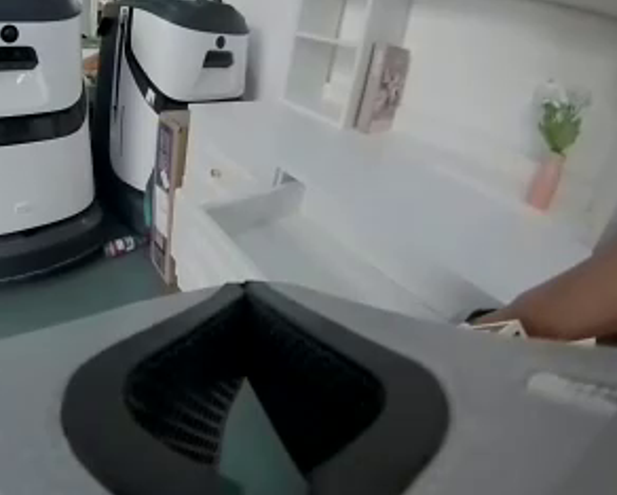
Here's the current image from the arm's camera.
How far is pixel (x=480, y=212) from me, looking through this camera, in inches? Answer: Pixel (x=480, y=212) sits about 26.3in away.
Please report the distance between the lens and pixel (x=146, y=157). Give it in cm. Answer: Somewhere near 117.5cm.
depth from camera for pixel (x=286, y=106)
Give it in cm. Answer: It's 103.7cm away.
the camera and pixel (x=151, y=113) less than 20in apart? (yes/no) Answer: No.
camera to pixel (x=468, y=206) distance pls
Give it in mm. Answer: Pixel (x=468, y=206) sits about 676mm away.
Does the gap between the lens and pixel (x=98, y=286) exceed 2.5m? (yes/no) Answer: No.
